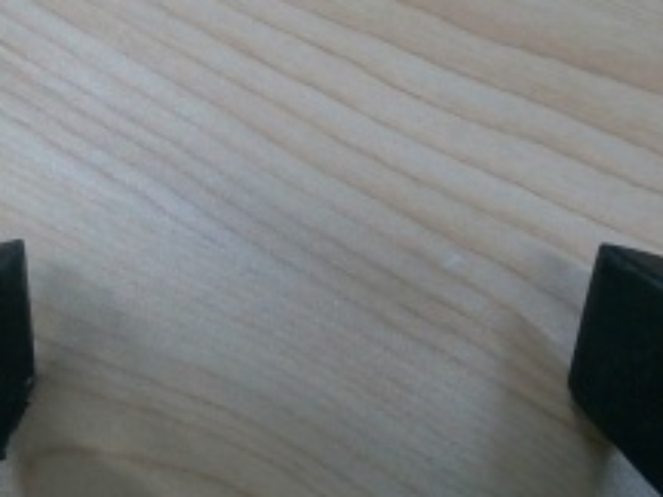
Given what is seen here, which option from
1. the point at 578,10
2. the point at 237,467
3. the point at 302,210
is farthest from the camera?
the point at 578,10

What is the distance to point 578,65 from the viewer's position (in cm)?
13.9

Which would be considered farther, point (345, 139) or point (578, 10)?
point (578, 10)

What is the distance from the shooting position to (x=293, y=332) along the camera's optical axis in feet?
0.35

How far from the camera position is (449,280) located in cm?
11.3

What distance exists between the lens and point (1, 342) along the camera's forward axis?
0.249ft

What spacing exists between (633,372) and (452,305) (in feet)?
0.10

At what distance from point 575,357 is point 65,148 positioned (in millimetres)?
92

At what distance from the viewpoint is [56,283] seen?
104 mm

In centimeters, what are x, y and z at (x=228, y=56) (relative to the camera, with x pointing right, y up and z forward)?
(-2.1, 3.8, 13.0)

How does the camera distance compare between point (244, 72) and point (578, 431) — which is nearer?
point (578, 431)

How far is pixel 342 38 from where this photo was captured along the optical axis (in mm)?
135

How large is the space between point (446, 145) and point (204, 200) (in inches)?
1.79

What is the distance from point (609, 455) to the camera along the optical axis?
0.10 m

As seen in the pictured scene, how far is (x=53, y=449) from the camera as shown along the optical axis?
3.63 inches

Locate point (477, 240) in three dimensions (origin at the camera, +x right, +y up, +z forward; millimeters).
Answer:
(24, 1, 117)

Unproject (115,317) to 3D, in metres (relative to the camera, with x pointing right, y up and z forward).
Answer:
(-0.035, -0.011, 0.103)

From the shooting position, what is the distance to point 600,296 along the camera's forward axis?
0.09 metres

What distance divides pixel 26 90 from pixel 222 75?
38mm

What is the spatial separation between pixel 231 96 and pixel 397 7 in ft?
0.14

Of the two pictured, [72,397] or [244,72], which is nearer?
[72,397]

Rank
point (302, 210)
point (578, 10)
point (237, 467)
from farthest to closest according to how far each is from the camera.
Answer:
1. point (578, 10)
2. point (302, 210)
3. point (237, 467)

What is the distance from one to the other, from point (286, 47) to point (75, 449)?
0.278 ft
